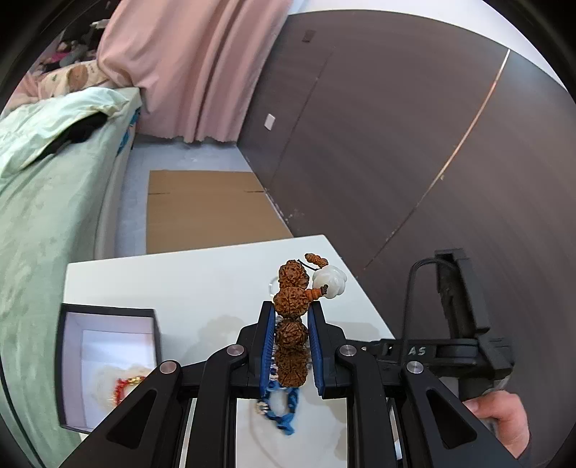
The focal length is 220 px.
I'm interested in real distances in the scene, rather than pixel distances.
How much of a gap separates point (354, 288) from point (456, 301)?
21.2cm

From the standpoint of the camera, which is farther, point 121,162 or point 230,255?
point 121,162

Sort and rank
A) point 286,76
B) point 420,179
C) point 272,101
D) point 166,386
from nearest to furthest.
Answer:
point 166,386
point 420,179
point 286,76
point 272,101

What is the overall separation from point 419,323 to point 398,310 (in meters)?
0.089

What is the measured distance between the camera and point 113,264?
0.220 m

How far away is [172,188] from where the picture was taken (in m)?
1.016

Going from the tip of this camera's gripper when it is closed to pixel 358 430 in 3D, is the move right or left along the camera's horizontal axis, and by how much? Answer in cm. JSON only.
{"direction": "right", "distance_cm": 1.9}

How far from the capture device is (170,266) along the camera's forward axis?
0.846 ft

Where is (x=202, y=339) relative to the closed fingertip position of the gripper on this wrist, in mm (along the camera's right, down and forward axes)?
(-95, 63, 85)

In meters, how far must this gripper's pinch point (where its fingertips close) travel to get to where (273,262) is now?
0.203

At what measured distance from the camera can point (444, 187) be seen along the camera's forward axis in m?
0.490

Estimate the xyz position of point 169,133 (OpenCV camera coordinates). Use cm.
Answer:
(-84.4, -81.7, 123.0)

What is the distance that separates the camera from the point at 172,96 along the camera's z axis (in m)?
1.008

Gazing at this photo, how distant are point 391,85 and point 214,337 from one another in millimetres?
855

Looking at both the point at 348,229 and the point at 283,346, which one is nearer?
the point at 283,346

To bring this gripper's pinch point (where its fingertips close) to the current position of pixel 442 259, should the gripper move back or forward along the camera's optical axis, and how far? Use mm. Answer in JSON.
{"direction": "forward", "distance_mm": 30}

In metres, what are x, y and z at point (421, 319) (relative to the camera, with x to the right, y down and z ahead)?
(0.411, 0.217, 0.580)

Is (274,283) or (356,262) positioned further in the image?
(356,262)

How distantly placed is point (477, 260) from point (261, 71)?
5.514 feet

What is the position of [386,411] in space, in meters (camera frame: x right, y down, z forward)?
(0.028, 0.046, 0.047)

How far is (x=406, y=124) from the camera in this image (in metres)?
0.545

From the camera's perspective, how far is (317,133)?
0.879 metres

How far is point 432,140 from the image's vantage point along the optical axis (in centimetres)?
49.1

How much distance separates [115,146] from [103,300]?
2.122 feet

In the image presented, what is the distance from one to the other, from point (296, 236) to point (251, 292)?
31.74 inches

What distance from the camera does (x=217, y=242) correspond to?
89.7 centimetres

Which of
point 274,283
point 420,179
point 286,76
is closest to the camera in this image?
point 274,283
